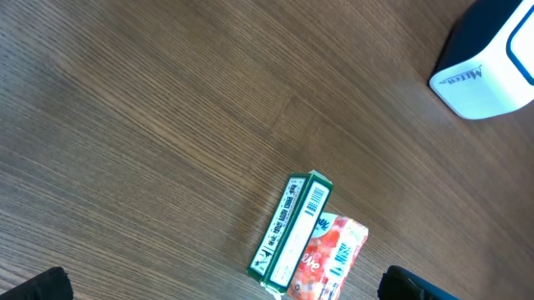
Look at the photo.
### Move the end effector until it points at the white barcode scanner — how far in each direction, sideways and vertical? Reply in plain English.
To face the white barcode scanner head-on, the hand should translate 0.255 meters to the right and 0.019 meters up.

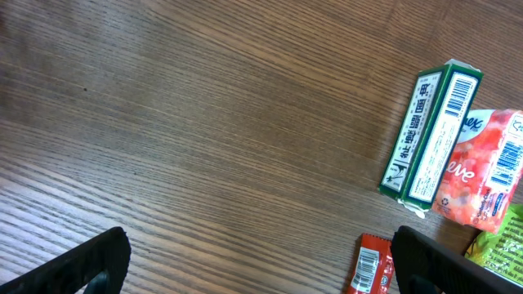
### Move the end effector until it points at the green box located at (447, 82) — how far in each direction, sideways and vertical? Reply in plain English.
To face the green box head-on, the hand should translate 0.118 meters to the right and 0.036 meters up.

